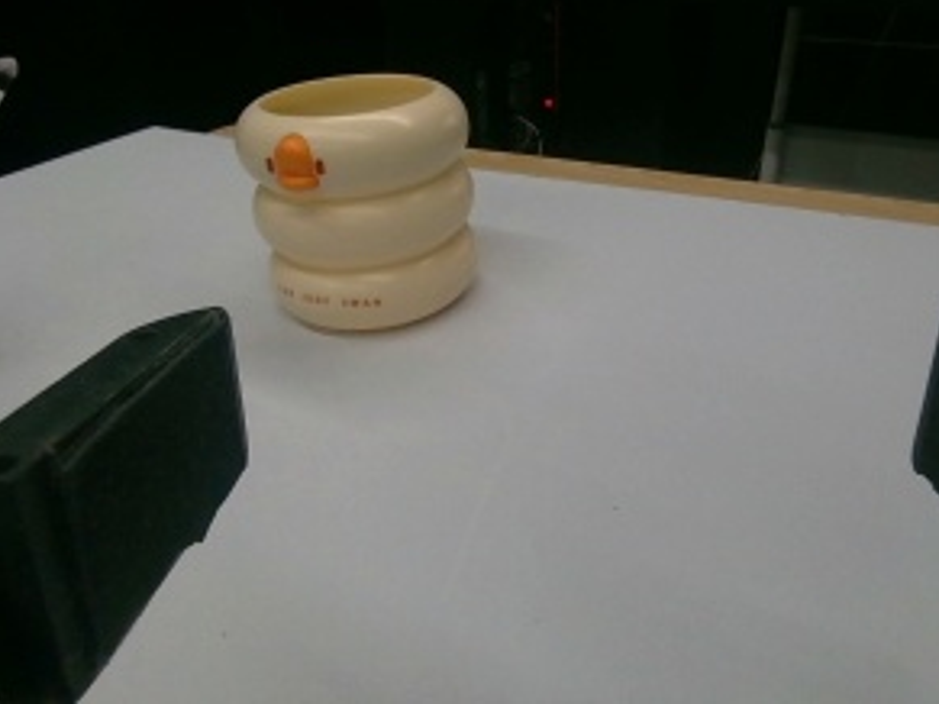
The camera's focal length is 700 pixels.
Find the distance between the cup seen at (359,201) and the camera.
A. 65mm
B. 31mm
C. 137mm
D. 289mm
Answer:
D
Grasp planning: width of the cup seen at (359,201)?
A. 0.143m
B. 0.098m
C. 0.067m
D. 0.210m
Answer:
B
